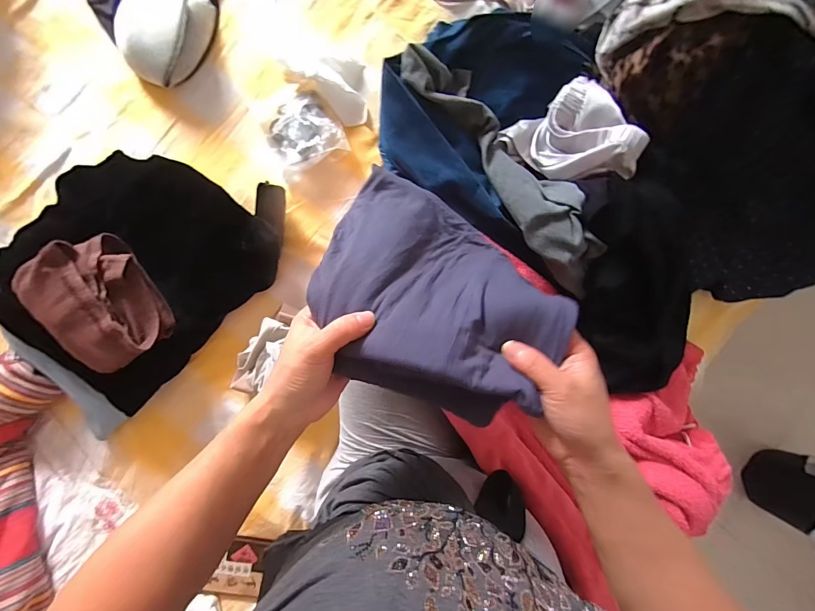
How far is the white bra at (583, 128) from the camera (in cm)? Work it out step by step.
Edges: (556, 95), (632, 177)
Physical size ~ 15.5 cm
Size in the image = sqrt((632 - 556)**2 + (177 - 95)**2) = 112 px
Focal length ~ 370 px
Distance from the camera = focal length * physical size / size in the image = 370 * 15.5 / 112 = 51.2 cm
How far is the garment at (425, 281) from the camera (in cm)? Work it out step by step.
Edges: (328, 245), (562, 362)
Physical size ~ 25.3 cm
Size in the image = sqrt((562 - 328)**2 + (362 - 245)**2) = 262 px
Distance from the camera = focal length * physical size / size in the image = 370 * 25.3 / 262 = 35.7 cm
